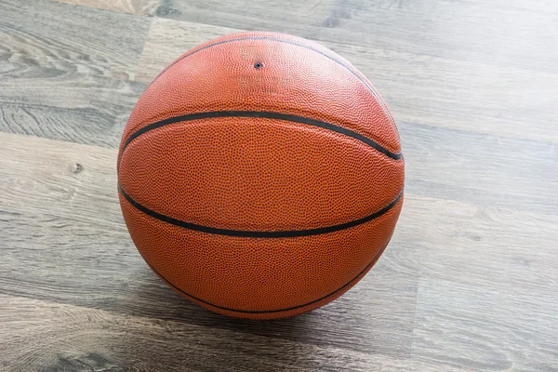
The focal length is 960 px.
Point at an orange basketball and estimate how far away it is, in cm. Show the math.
Pixel: (260, 174)
Opposite edges: (157, 76), (364, 274)
Size in the image = √((364 - 157)² + (274 - 76)²) = 286 px
True size ≈ 24.0 cm
Depth = focal length · true size / size in the image = 960 · 24.0 / 286 = 80.6 cm
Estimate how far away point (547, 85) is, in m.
1.146
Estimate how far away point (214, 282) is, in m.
0.821
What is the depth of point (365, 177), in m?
0.810
